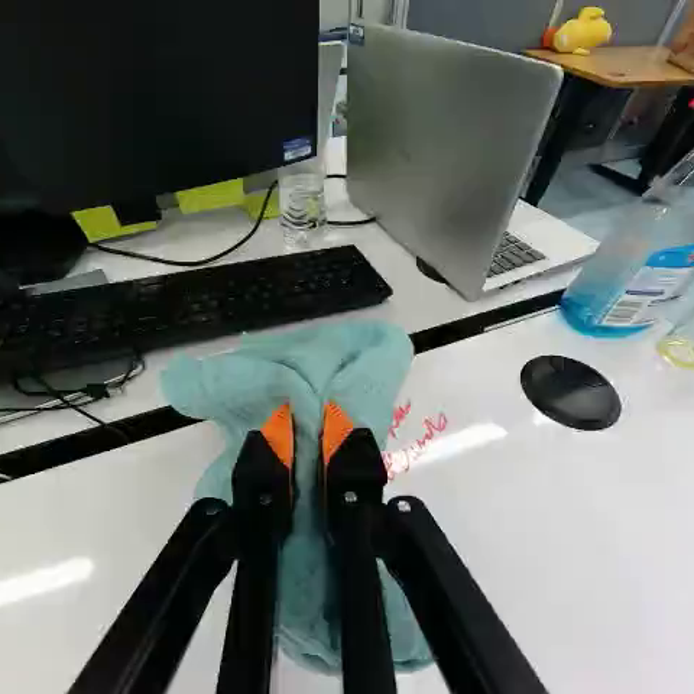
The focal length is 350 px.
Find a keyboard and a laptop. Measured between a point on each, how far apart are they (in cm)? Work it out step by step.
Keyboard: at (195, 307), depth ~ 38.2 cm
Laptop: at (446, 145), depth ~ 35.8 cm
Gap in the image plane ~ 31.5 cm
Depth gap = 38.2 - 35.8 = 2.4 cm
Total distance = sqrt(gap in the image plane**2 + depth gap**2) = sqrt(31.5**2 + 2.4**2) = 31.6 cm
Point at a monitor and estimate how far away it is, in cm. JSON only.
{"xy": [122, 87], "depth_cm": 26.6}
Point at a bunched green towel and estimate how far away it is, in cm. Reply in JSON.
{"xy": [344, 378], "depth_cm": 17.7}
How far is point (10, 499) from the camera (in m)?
0.28
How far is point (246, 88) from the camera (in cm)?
30.1
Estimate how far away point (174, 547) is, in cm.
10.9
